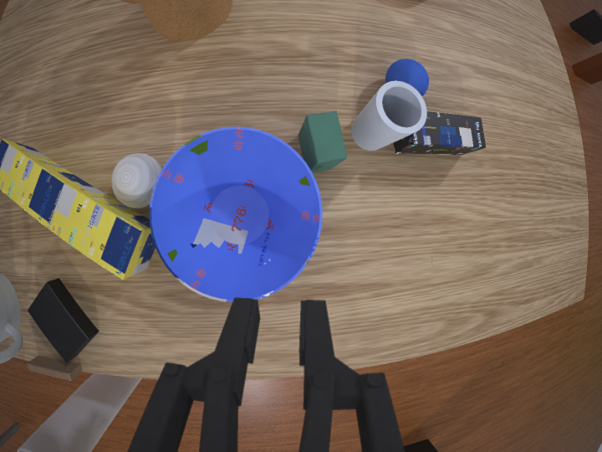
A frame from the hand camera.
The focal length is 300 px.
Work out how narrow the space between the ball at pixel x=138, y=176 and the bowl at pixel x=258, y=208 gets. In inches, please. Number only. 0.6
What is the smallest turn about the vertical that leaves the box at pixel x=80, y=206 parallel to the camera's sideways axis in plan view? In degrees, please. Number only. 27
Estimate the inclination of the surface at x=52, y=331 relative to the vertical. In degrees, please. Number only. 90
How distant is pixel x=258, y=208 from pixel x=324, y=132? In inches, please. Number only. 3.3
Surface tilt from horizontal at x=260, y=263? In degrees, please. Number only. 51
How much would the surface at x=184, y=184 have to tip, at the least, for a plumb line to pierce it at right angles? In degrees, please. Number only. 54
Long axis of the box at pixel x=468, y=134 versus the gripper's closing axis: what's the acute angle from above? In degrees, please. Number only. 5
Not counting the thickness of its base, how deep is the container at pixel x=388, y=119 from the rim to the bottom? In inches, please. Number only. 2.5
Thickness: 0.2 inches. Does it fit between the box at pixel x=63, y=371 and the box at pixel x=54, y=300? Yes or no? yes
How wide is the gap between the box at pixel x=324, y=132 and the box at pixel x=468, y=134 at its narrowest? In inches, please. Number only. 2.4
